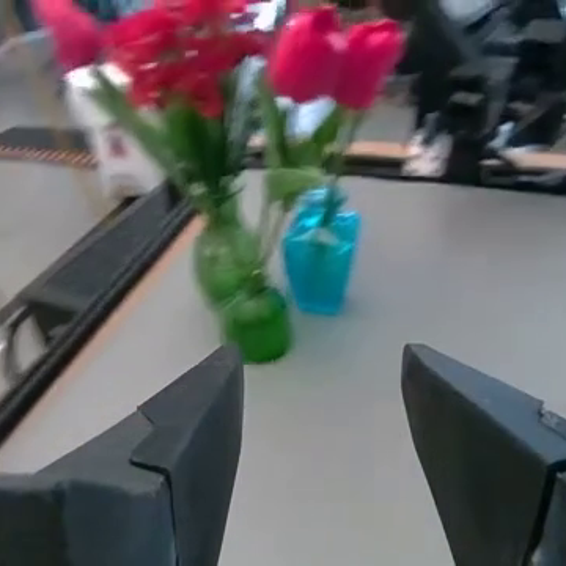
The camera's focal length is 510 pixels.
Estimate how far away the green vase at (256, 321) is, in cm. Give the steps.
Physical span ≈ 7.4 cm
Edge pixels: (233, 298), (287, 351)
Span in the image = √((287 − 233)² + (351 − 298)²) = 76 px
Depth = focal length × physical span ÷ span in the image = 510 × 7.4 ÷ 76 = 49.7 cm
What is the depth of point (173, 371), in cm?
48.7
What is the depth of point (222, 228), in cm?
50.5
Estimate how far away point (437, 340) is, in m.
0.505
